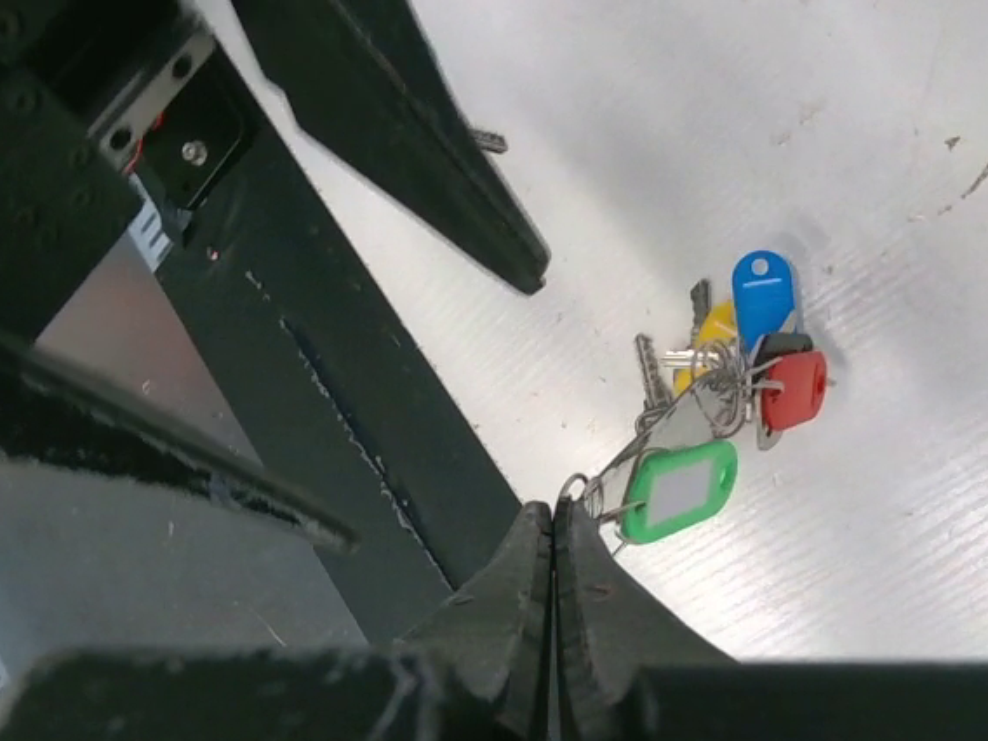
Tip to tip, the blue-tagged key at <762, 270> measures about 33 millimetres.
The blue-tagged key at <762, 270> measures 23 millimetres across.
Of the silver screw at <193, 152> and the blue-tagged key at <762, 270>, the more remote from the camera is the silver screw.
